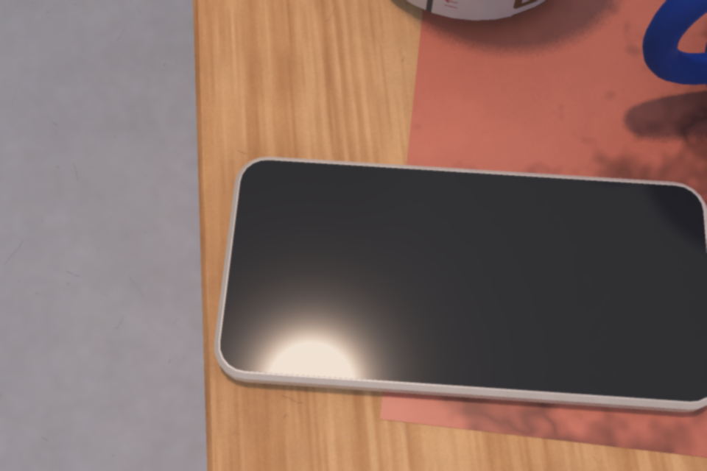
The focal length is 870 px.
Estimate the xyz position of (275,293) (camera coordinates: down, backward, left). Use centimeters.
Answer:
(1.7, -26.1, 2.4)

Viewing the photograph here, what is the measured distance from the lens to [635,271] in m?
0.26

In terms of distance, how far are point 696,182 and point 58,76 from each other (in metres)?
0.98

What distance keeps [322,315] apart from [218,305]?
0.03m

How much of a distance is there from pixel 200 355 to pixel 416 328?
75.6 centimetres

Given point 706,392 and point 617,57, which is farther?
point 617,57

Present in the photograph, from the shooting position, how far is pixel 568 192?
0.896 ft

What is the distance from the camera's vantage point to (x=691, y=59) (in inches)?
10.54

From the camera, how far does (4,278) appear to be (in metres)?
1.01

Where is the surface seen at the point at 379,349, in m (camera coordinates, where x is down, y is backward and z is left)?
(0.034, -0.255, -0.008)

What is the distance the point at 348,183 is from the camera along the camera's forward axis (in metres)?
0.27

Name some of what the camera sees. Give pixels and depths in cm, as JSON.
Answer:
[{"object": "phone", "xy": [466, 284], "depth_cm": 26.2}]

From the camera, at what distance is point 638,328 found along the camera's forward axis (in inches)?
10.14

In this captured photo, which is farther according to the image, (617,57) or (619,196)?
(617,57)

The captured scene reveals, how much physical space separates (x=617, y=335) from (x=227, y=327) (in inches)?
4.56

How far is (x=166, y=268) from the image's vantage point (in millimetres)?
1017

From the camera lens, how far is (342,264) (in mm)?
265
